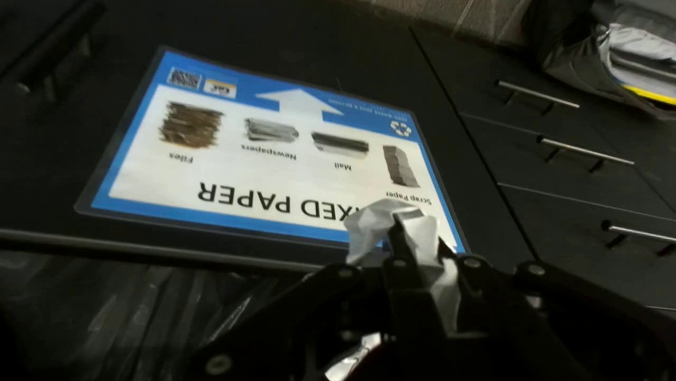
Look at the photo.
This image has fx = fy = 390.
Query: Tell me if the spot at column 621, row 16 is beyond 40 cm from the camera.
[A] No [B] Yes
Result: B
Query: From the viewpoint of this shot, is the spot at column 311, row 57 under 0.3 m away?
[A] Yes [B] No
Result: B
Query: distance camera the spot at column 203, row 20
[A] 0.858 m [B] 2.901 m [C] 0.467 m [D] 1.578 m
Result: C
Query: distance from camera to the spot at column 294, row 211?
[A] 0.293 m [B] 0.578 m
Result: A
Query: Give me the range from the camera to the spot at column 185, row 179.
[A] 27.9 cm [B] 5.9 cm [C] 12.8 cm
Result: A
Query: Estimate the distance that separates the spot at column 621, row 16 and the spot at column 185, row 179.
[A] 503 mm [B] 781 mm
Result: B
